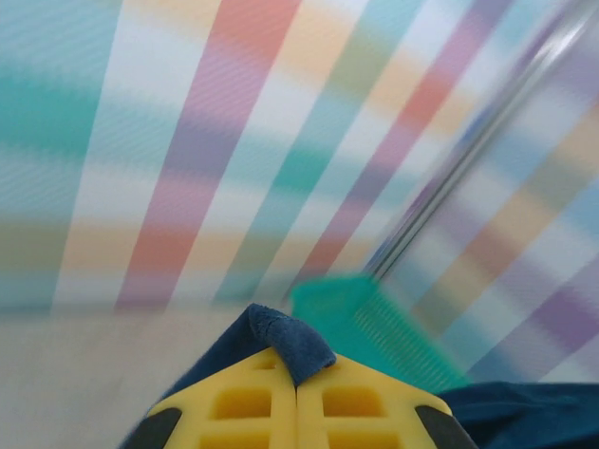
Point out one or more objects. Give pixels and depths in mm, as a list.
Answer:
- green basket [375, 325]: 809 mm

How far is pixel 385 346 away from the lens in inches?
31.12

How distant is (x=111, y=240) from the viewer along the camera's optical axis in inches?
19.78

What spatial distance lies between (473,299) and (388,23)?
567 millimetres

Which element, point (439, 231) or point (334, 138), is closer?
point (334, 138)

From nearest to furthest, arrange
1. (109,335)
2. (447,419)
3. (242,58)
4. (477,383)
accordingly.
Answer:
(447,419) → (242,58) → (109,335) → (477,383)

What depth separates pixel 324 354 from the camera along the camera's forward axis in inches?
3.05

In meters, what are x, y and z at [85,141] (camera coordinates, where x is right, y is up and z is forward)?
(-0.235, 0.091, 0.404)

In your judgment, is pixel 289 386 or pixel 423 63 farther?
pixel 423 63

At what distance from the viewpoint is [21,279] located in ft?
1.549

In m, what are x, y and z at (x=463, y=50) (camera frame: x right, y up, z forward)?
(0.267, 0.282, 0.605)

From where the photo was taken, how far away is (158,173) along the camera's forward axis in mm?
474

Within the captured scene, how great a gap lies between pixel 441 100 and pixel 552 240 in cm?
32.9

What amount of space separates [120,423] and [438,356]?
55.6cm

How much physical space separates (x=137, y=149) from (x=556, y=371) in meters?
0.774

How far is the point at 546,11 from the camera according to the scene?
0.643m

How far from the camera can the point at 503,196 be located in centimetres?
75.4

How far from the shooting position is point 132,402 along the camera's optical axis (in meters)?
0.482
